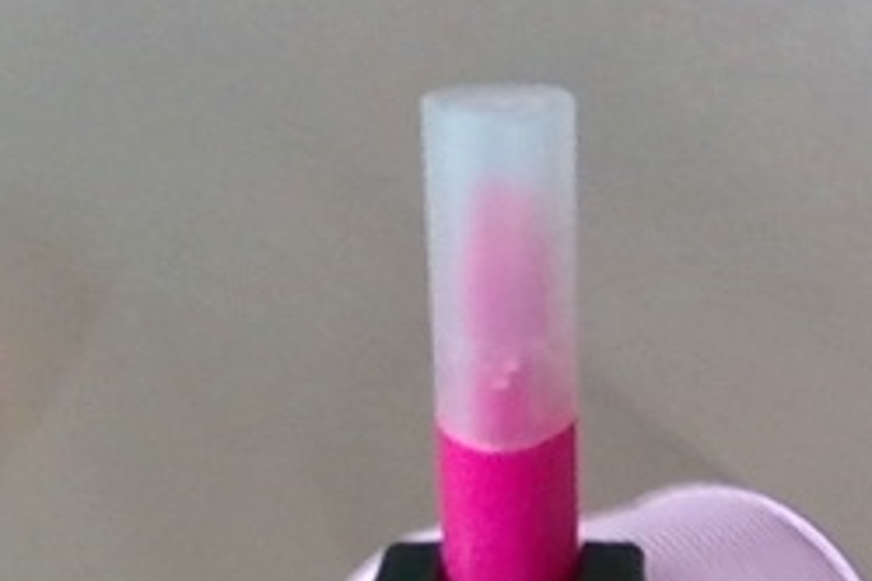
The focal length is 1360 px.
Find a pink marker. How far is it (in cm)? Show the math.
Location: (499, 145)
Opposite edges: (442, 542), (575, 538)
Size in pixels = √((575 − 442)² + (542 − 538)²) = 133 px
True size ≈ 1.4 cm
Depth = focal length × true size ÷ size in pixels = 1360 × 1.4 ÷ 133 = 14.3 cm
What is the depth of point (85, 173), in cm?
43.5
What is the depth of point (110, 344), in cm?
42.2
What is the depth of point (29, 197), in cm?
44.6
